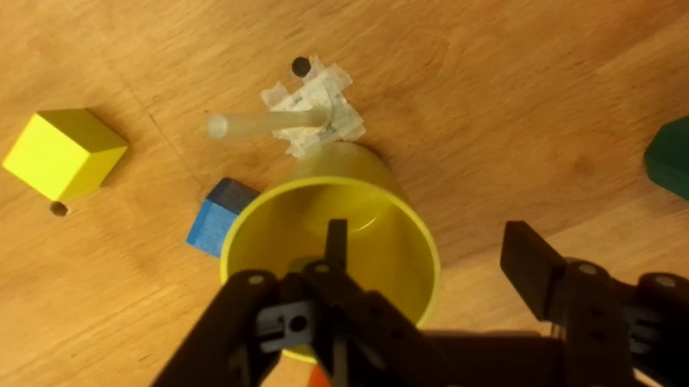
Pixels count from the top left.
Prompt: Who is nearer to the camera, the yellow block or point (123, 168)?
Response: the yellow block

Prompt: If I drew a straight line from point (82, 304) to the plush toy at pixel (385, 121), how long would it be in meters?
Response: not in the image

Prompt: Quick check: how far is point (16, 360) from the pale stick at pixel (265, 122) in meters?
Response: 0.275 meters

Prompt: Compute the depth of point (355, 127) in camera coordinates. Give it in meters.
Response: 0.207 meters

